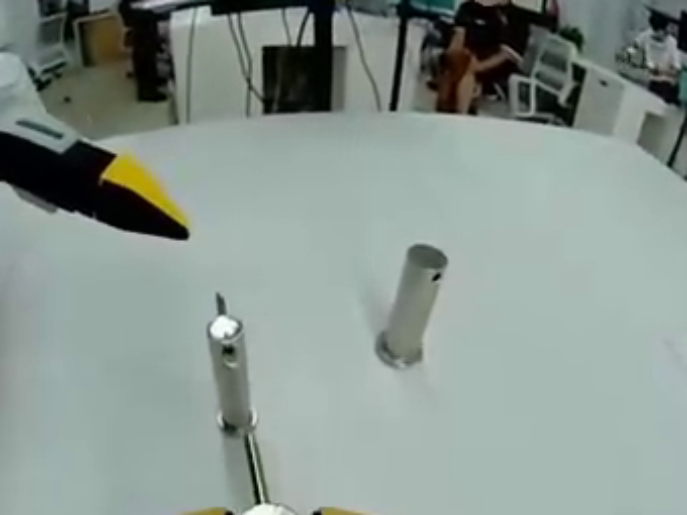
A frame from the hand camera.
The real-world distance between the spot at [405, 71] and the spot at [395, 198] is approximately 184.7 cm.
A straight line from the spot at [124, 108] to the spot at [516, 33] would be 283.6 cm long.
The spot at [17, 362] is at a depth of 18.4 cm.
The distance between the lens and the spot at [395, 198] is 37.0 cm.
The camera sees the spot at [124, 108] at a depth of 295.8 cm.
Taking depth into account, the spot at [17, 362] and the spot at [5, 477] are 7.5 cm apart.
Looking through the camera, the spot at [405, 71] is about 197.5 cm away.
